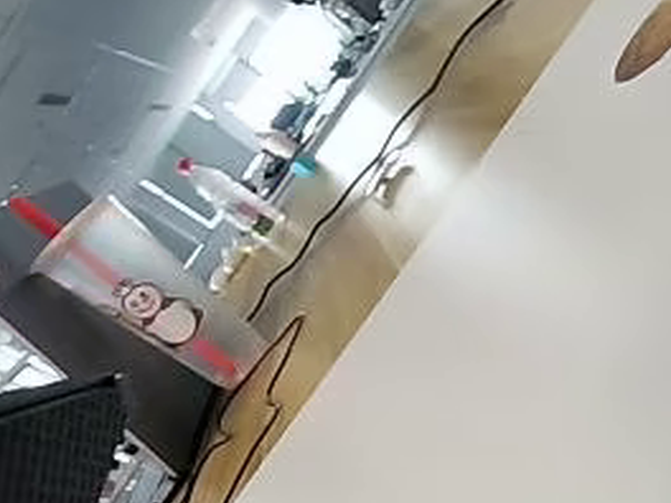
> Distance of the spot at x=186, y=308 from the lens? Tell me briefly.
27.1 inches, roughly.
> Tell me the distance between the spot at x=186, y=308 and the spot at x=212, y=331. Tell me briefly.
approx 1.1 inches
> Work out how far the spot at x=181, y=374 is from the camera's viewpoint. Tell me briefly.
Roughly 29.1 inches from the viewpoint.
